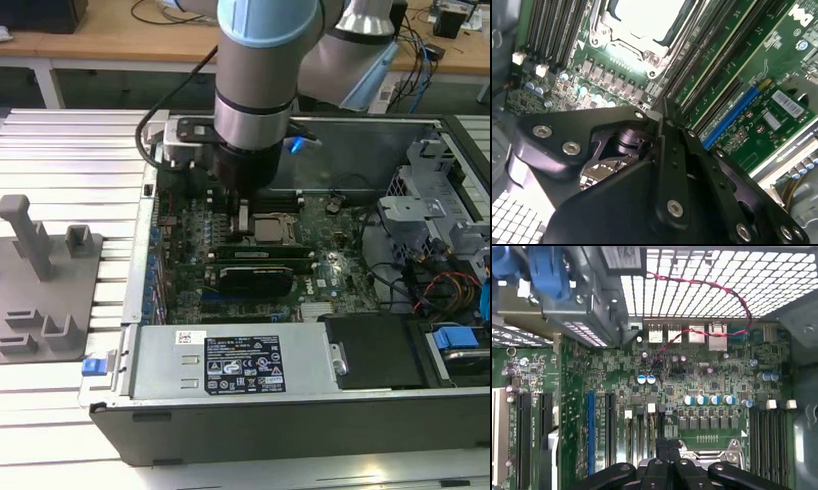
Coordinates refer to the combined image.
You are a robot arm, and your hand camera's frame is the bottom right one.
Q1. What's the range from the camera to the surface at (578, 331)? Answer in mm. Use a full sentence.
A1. Relative to the camera, the surface at (578, 331) sits at a depth of 126 millimetres.

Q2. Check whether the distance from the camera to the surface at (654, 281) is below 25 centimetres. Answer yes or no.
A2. Yes.

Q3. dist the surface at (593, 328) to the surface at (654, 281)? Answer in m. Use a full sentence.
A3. The actual distance between the surface at (593, 328) and the surface at (654, 281) is close to 0.046 metres.

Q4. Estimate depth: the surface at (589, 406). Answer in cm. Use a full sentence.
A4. Seen from the camera, the surface at (589, 406) lies at a depth of 18.7 centimetres.

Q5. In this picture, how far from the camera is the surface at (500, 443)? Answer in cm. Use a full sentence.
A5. The range from the camera to the surface at (500, 443) is 18.1 centimetres.

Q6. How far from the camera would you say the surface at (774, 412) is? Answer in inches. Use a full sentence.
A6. Relative to the camera, the surface at (774, 412) sits at a depth of 7.8 inches.

